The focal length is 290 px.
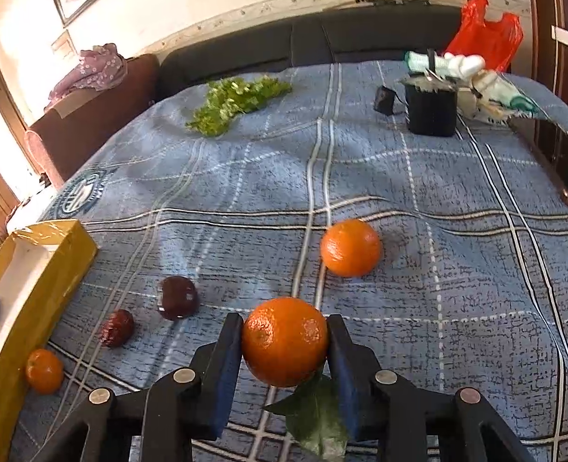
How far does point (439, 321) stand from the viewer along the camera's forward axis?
130 mm

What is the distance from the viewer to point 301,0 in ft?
3.76

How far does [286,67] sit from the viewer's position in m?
1.22

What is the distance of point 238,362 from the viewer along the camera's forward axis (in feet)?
0.31

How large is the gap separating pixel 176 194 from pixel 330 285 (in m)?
0.19

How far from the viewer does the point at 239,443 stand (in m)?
0.11

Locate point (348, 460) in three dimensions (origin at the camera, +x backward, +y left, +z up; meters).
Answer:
(-0.094, -0.029, -0.100)

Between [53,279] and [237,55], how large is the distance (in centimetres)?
141.5

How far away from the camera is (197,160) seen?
314mm

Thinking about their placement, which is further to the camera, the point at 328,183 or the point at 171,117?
the point at 171,117

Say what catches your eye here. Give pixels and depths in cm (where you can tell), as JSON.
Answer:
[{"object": "green leaf", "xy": [319, 420], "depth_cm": 9.9}, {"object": "dark plum", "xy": [176, 297], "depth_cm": 16.5}, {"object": "red fruit", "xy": [116, 327], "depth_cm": 16.2}, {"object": "black container", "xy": [431, 108], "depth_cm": 23.5}, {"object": "red bag", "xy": [483, 33]}, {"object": "orange", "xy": [285, 340], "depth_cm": 9.6}]

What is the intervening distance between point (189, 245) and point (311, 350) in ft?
0.49

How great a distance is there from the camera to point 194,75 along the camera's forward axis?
135.6 centimetres

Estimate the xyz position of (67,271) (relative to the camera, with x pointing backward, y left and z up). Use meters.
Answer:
(-0.210, 0.202, -0.035)

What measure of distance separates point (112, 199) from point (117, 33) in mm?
1988

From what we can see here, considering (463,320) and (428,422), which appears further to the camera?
(463,320)

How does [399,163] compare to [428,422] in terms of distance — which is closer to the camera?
[428,422]

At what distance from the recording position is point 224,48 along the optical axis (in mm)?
1258
